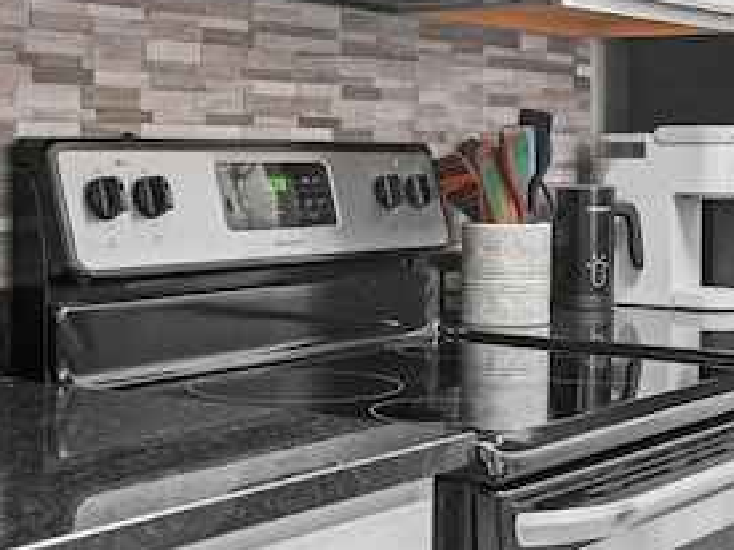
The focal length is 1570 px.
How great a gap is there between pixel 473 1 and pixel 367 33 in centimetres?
19

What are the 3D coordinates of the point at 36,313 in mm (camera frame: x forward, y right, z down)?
(1784, -371, 43)

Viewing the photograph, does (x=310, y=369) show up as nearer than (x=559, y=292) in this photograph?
Yes

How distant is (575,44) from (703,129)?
0.41 metres

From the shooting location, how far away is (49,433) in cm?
145

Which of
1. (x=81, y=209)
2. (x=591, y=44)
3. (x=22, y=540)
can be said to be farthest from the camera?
(x=591, y=44)

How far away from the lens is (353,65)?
2.34 m

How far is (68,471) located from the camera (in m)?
1.27

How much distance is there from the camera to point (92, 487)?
1208 millimetres

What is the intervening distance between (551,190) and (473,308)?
342mm

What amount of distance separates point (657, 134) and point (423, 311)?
590 mm

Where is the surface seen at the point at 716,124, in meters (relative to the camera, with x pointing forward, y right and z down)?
(2.78, 0.63, -0.27)

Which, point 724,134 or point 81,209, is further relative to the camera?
point 724,134

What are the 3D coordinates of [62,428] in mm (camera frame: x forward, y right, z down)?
(1472, -281, 141)

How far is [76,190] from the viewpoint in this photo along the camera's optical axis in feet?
5.86

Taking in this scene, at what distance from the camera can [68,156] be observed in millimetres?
1786

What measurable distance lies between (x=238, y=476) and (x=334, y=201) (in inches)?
37.0

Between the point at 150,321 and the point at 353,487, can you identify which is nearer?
the point at 353,487

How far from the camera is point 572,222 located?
8.40 ft

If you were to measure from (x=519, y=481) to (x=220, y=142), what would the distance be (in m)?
0.69

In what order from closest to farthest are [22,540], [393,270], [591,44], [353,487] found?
1. [22,540]
2. [353,487]
3. [393,270]
4. [591,44]

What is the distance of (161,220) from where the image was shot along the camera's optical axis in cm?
188

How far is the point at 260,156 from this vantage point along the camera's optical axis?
80.5 inches
